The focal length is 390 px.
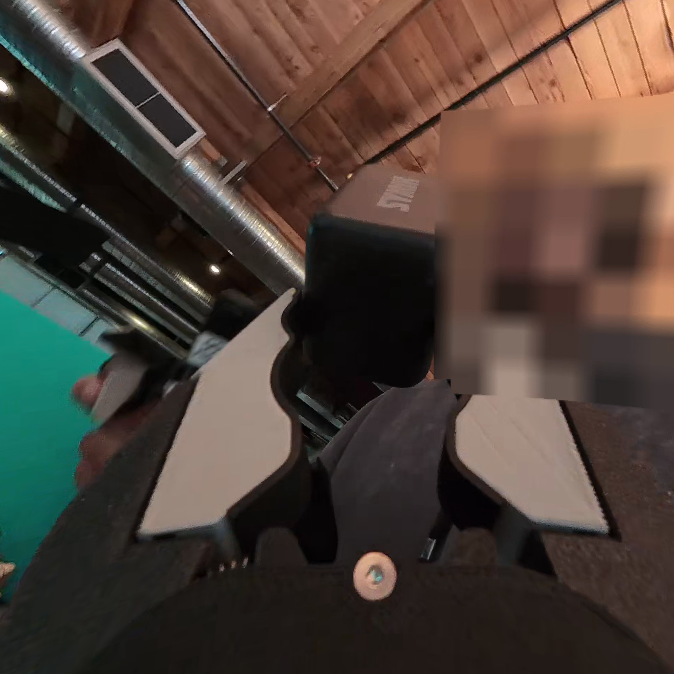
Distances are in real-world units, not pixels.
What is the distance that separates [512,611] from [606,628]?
0.43 inches

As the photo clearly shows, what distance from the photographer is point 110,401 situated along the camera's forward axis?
28.0cm

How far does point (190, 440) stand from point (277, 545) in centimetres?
3.0

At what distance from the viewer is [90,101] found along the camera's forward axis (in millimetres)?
2631

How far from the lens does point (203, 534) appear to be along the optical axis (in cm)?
6.4

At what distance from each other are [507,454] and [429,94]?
2906mm

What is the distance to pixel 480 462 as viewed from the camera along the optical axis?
0.228 ft

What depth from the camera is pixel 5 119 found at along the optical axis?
455.0 cm

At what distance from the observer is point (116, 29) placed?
117.77 inches

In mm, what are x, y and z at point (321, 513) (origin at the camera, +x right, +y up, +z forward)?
(-9, -158, 354)

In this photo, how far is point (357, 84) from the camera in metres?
2.580

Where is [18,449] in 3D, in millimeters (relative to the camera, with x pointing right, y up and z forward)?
(-344, -123, 476)

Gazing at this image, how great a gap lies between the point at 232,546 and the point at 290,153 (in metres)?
3.638

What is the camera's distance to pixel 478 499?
6.7cm

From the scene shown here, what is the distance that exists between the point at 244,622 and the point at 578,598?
0.042m

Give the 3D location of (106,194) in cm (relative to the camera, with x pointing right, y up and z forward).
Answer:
(-257.4, 164.8, 473.0)

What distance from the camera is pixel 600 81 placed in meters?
1.930

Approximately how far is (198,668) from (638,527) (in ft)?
0.211
